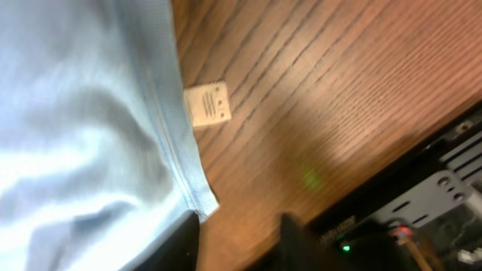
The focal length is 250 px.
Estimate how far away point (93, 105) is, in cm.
12.9
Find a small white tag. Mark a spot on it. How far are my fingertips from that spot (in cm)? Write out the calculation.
Where the fingertips would meet: at (238, 224), depth ≈ 9.5 cm
Small white tag: at (207, 105), depth ≈ 14.3 cm
Forward = object depth - fingertip depth = 14.3 - 9.5 = 4.8 cm
Right of the fingertips ≈ -1.8 cm
Down from the fingertips ≈ -5.2 cm
Total distance = √(forward² + right² + down²) = √(4.8² + (-1.8)² + (-5.2)²) = 7.3 cm
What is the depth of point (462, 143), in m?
0.182
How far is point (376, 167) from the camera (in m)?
0.199
